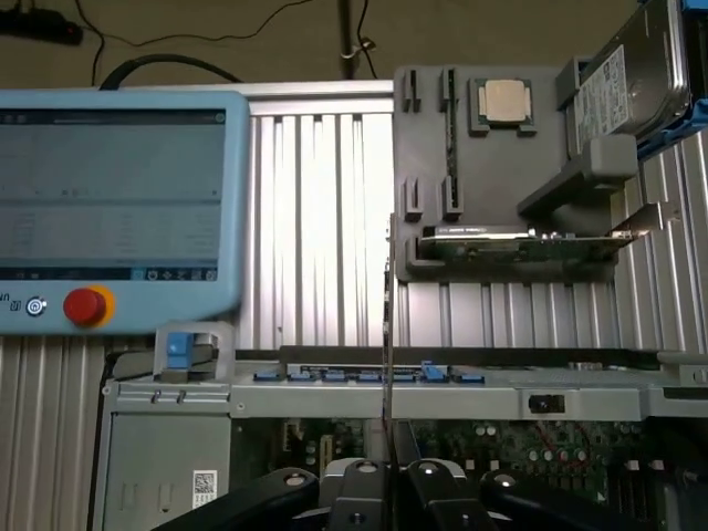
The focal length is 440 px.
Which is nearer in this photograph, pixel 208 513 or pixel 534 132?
pixel 208 513

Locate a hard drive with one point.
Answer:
(637, 76)

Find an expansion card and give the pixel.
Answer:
(520,242)

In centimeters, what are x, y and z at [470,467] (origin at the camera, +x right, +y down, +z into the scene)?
(9.8, 16.3, 35.9)

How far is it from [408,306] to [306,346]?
103mm

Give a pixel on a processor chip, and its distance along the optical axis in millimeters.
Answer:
(502, 102), 414 millimeters

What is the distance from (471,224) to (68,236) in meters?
0.371

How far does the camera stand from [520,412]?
0.235 metres

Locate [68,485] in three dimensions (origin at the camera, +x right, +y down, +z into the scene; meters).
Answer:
(-0.258, 0.194, 0.390)

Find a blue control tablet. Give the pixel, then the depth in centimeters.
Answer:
(122,211), 39.4 centimeters

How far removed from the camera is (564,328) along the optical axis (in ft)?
1.340

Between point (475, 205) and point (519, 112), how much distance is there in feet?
0.322

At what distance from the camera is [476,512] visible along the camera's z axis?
0.278 feet

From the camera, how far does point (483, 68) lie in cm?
43.4

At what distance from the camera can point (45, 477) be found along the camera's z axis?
0.391 metres

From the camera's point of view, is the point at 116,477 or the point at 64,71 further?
the point at 64,71

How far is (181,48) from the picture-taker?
1392mm

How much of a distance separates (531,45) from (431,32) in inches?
12.65

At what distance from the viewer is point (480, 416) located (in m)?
0.235

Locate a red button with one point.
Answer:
[85, 308]

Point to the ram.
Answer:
[388, 332]

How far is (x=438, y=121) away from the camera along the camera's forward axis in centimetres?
42.6

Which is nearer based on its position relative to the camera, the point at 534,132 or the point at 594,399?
the point at 594,399
